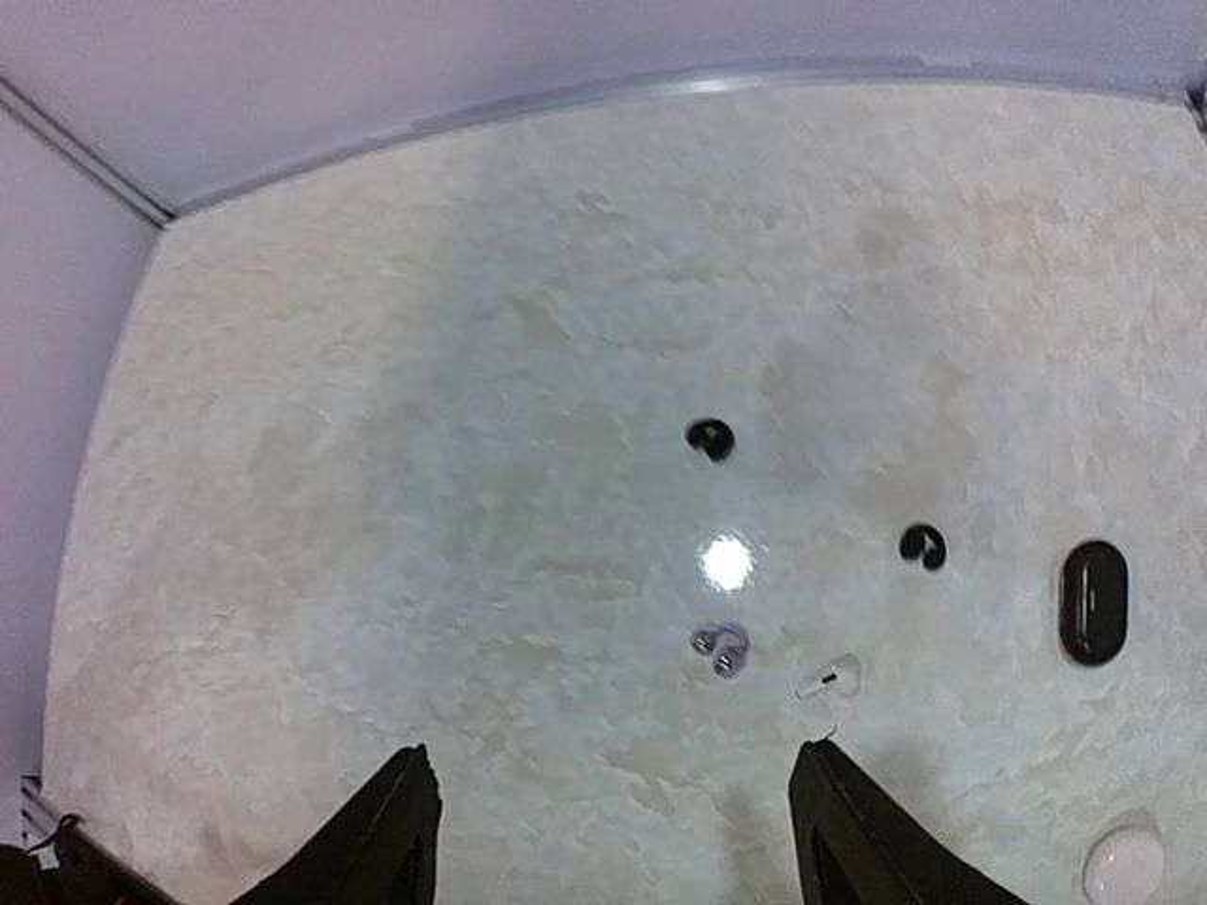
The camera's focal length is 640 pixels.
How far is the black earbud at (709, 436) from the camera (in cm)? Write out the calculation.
Real size ≈ 2.8 cm
Opposite edges: (694, 421), (729, 456)
Size in pixels = √((729 − 694)² + (456 − 421)²) = 49 px
Distance from the camera = focal length × real size ÷ size in pixels = 640 × 2.8 ÷ 49 = 36.6 cm
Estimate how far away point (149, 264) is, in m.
0.637
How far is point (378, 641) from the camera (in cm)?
38.6
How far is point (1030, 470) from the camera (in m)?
0.307
